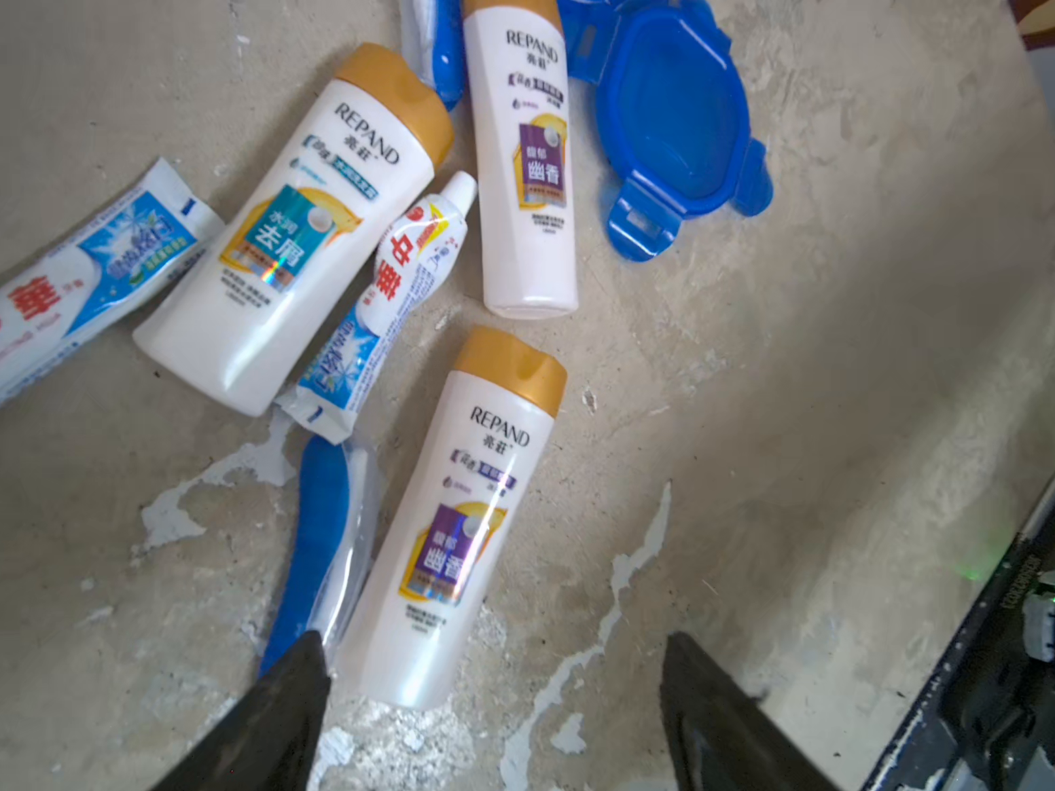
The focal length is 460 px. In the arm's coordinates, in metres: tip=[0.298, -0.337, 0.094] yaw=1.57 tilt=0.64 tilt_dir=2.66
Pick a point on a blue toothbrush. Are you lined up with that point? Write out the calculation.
Blue toothbrush: pixel (316, 542)
Where the gripper would land, going straight down: (440, 587)
Offset right in the picture ≈ -0.037 m
Offset up in the picture ≈ 0.014 m
Picture right, in the arm's axes = (cos(yaw), sin(yaw)) = (cos(1.57), sin(1.57)) = (0.001, 1.000)
Picture up, in the arm's axes = (-sin(yaw), cos(yaw)) = (-1.000, 0.001)
Move = offset right × picture right + offset up × picture up = -0.037 × (0.001, 1.000) + 0.014 × (-1.000, 0.001) = (-0.014, -0.037) m
Target = tip + move = (0.298, -0.337) + (-0.014, -0.037) = (0.284, -0.374) m
Length of the move = √((-0.014)² + (-0.037)²) = 0.040 m
Lined up (within 0.02 m)? 0.040 ≥ 0.02, so no
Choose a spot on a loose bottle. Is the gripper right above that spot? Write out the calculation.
Loose bottle: pixel (453, 521)
Where the gripper would land, going straight down: (440, 587)
Offset right in the picture ≈ 0.005 m
Offset up in the picture ≈ 0.019 m
Picture right, in the arm's axes = (cos(yaw), sin(yaw)) = (cos(1.57), sin(1.57)) = (0.001, 1.000)
Picture up, in the arm's axes = (-sin(yaw), cos(yaw)) = (-1.000, 0.001)
Move = offset right × picture right + offset up × picture up = 0.005 × (0.001, 1.000) + 0.019 × (-1.000, 0.001) = (-0.019, 0.005) m
Target = tip + move = (0.298, -0.337) + (-0.019, 0.005) = (0.279, -0.332) m
Length of the move = √((-0.019)² + 0.005²) = 0.01965 m
Lined up (within 0.02 m)? 0.01965 < 0.02, so yes
